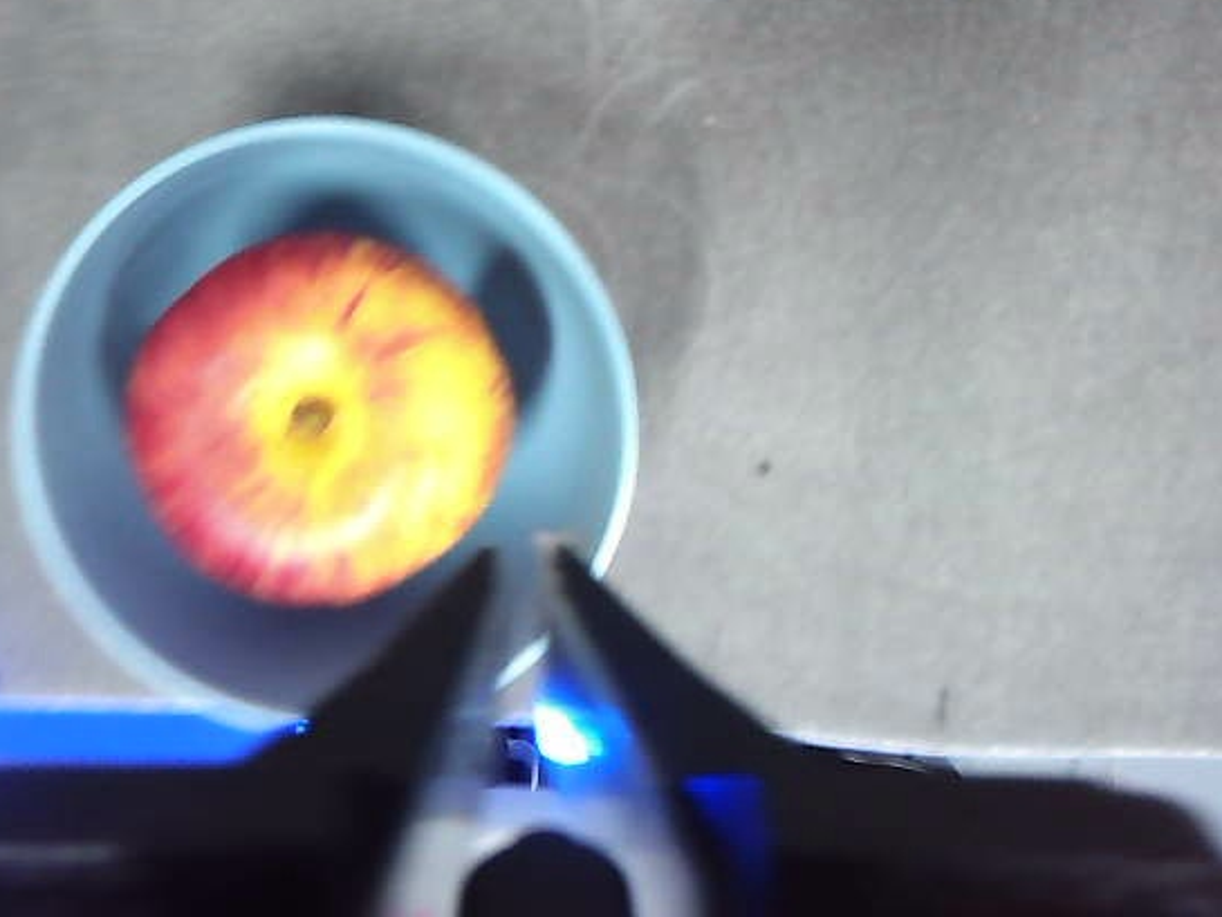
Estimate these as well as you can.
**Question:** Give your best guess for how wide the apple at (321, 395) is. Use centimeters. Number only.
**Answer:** 7.1

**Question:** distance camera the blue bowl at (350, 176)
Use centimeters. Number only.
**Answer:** 21.4

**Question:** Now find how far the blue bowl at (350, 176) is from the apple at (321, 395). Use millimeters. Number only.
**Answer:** 53

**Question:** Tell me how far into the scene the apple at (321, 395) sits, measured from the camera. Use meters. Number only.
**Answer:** 0.187

